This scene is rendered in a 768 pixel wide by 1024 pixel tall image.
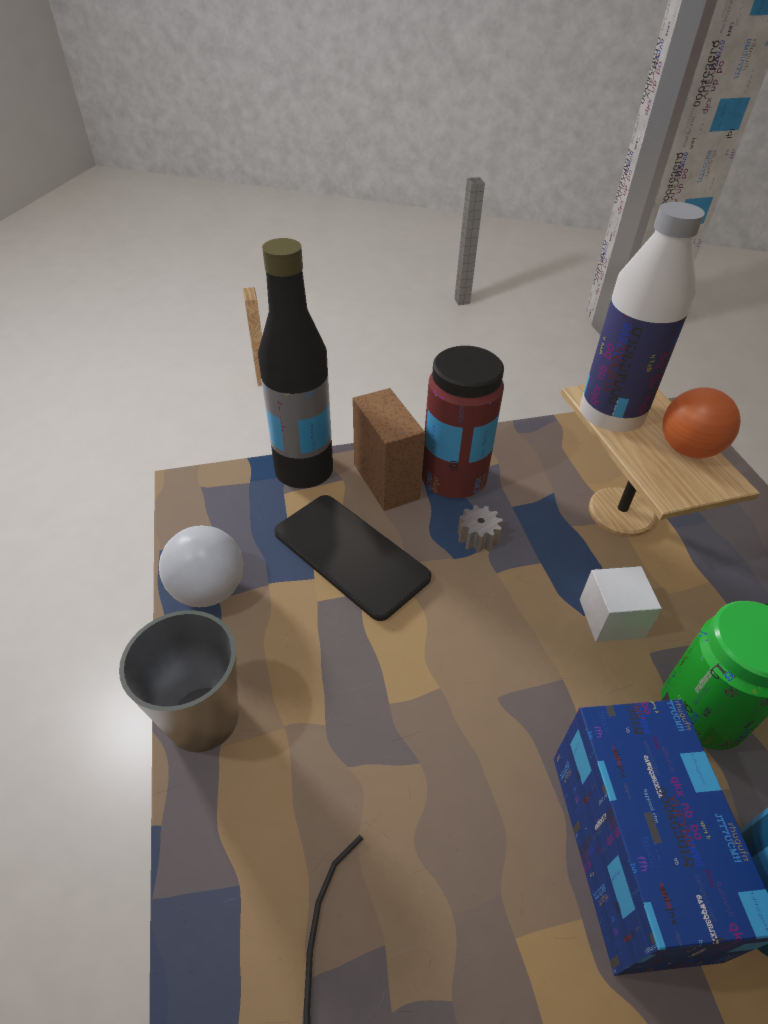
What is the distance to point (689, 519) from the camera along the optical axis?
2.033 feet

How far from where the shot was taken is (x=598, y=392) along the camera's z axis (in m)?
0.541

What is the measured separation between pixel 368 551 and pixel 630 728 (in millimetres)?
265

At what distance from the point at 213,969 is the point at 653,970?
0.253 metres

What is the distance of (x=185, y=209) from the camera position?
332.3 cm

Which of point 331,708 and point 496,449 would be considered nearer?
point 331,708

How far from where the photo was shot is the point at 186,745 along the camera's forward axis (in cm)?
44.3

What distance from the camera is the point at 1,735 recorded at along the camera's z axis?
54.69 inches

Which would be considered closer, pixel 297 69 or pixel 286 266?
pixel 286 266

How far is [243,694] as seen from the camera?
48.7 centimetres

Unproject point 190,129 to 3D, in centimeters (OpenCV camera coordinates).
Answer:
(-103.8, -205.2, 344.3)

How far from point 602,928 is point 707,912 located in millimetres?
82

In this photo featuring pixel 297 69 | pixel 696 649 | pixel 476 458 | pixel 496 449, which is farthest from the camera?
pixel 297 69

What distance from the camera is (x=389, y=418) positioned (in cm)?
58.1

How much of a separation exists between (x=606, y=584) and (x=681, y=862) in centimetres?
21.5

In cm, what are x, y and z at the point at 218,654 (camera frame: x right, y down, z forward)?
(-11.7, 10.1, 45.4)

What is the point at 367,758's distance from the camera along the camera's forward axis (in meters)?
0.454
